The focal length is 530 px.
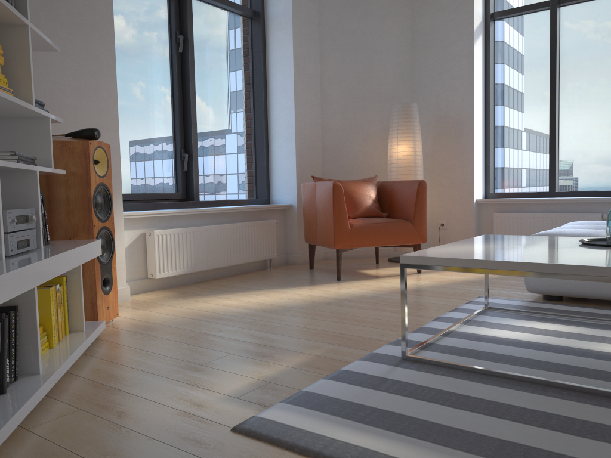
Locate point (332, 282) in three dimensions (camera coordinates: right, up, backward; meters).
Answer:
(0.21, -0.42, -4.13)

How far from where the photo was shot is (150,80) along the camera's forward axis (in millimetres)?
4312

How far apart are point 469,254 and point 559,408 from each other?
673mm

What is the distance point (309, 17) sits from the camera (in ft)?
17.3

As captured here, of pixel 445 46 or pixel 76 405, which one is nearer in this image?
pixel 76 405

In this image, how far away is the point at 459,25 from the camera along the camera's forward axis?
207 inches

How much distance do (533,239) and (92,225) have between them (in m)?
2.27

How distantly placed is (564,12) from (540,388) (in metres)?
4.53

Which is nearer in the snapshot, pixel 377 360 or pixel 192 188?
pixel 377 360

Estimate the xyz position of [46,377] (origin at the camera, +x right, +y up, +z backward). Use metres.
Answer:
(-0.92, -0.53, -1.88)

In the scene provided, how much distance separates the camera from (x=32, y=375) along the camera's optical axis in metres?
1.90

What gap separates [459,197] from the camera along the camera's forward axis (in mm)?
5374

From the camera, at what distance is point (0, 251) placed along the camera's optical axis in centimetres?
186

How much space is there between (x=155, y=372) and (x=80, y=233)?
3.33ft

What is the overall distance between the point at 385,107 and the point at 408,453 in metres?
4.59

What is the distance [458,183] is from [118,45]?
3397 mm

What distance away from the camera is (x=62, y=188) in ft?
9.02

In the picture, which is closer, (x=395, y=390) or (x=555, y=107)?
(x=395, y=390)

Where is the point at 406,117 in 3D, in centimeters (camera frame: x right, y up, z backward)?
(97, 108, -509)

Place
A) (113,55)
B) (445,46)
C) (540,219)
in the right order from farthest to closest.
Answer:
1. (445,46)
2. (540,219)
3. (113,55)

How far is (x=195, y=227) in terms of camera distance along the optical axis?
4.17 m

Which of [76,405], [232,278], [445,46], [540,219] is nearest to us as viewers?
[76,405]

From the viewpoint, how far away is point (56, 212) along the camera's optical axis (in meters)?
2.76
